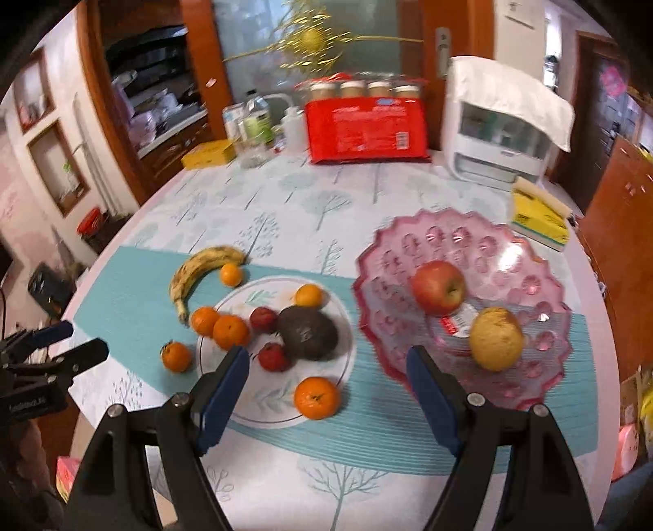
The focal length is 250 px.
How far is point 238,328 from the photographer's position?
0.880 feet

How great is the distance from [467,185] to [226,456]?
64.5cm

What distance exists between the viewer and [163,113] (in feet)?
3.645

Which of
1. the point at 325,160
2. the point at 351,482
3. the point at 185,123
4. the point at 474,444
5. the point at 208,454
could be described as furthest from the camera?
the point at 185,123

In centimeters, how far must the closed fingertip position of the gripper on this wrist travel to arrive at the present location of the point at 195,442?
8.4

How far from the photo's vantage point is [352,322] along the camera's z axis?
29.7cm

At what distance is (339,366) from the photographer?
26.6 cm

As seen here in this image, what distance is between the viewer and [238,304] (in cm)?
32.7

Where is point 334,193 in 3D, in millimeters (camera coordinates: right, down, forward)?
(14, -171, 470)

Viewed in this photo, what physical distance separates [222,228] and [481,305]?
45.1 centimetres

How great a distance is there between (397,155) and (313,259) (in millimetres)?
351

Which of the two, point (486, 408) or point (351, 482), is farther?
point (351, 482)

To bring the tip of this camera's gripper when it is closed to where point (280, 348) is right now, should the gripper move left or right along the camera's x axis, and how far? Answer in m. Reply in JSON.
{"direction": "left", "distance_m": 0.051}

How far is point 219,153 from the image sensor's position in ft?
1.992

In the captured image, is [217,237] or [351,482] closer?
[351,482]

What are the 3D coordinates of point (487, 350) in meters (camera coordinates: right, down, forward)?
(0.157, 0.068, 0.202)

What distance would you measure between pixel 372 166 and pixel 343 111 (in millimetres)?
149

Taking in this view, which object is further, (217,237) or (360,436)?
(217,237)

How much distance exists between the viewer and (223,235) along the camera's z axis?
42.4cm

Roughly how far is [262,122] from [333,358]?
2.133ft

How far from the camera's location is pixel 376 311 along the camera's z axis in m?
0.245

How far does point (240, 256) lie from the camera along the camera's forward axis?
14.16 inches

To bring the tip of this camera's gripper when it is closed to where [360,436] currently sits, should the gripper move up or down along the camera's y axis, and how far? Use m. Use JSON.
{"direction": "down", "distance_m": 0.121}

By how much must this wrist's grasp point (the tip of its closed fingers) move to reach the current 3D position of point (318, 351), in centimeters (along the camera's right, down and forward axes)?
(-1.0, 3.3, 10.8)

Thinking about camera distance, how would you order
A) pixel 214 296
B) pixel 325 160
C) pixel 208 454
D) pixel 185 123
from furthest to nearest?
pixel 185 123, pixel 325 160, pixel 214 296, pixel 208 454

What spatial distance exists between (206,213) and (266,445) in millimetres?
458

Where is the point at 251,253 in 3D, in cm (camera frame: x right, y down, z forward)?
(-12.1, -4.4, 38.6)
